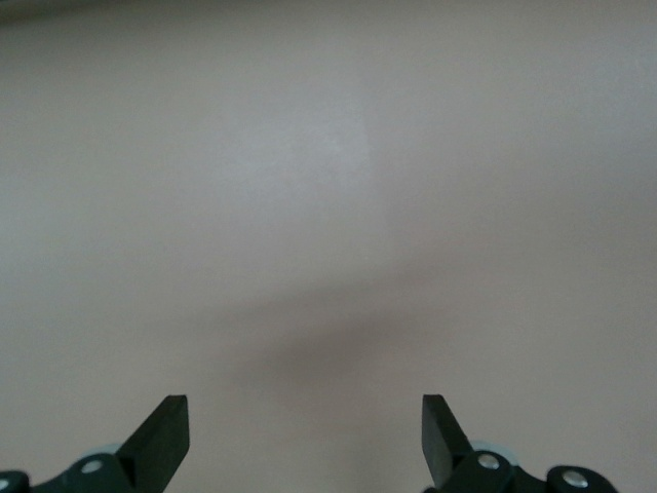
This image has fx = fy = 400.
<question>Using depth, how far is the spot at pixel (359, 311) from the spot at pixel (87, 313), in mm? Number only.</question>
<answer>399</answer>
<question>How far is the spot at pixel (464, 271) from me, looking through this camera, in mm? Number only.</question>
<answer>593</answer>
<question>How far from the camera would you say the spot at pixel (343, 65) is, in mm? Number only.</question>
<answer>554</answer>
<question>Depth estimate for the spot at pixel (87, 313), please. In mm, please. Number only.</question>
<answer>577</answer>
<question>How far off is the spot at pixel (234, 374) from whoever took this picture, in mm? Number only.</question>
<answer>596</answer>
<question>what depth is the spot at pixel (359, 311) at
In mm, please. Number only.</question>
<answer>593</answer>
